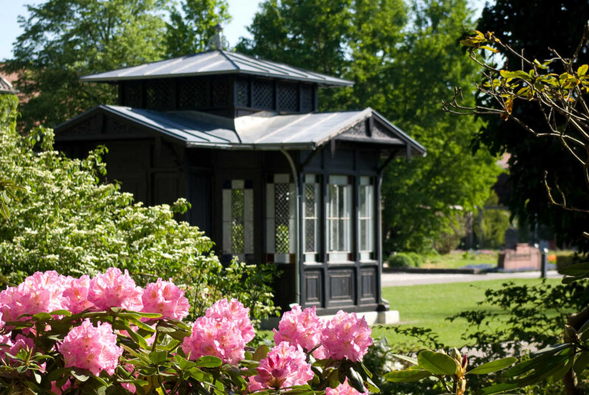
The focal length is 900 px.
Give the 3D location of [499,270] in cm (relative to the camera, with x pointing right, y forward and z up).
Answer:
(865, 3819, -308)

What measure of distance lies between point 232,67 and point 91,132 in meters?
3.03

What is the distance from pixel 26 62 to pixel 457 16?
797 inches

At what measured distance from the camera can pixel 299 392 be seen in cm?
246

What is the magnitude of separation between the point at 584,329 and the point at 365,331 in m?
0.85

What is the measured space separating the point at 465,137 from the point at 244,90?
23.7 meters

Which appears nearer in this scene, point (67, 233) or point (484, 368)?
point (484, 368)

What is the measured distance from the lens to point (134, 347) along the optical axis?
269 centimetres

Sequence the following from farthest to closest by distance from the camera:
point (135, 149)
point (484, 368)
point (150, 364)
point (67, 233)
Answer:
point (135, 149)
point (67, 233)
point (150, 364)
point (484, 368)

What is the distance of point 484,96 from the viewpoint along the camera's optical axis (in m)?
9.99

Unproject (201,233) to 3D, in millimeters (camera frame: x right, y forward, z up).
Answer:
(-1118, 10738, -428)

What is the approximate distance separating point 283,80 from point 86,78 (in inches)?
164

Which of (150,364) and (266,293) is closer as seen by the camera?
(150,364)

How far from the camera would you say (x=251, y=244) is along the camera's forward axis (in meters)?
17.5

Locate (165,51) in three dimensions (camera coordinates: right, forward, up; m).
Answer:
(-5.46, 38.12, 6.17)

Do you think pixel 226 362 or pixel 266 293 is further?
pixel 266 293

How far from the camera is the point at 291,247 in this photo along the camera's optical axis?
679 inches

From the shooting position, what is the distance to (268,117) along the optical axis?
60.5 feet

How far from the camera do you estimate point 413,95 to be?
40.1 metres

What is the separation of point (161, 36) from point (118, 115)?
23.3 meters

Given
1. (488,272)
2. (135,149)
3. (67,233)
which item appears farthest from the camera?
(488,272)

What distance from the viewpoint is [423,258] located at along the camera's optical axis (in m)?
41.1

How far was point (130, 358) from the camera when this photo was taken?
2.71 m
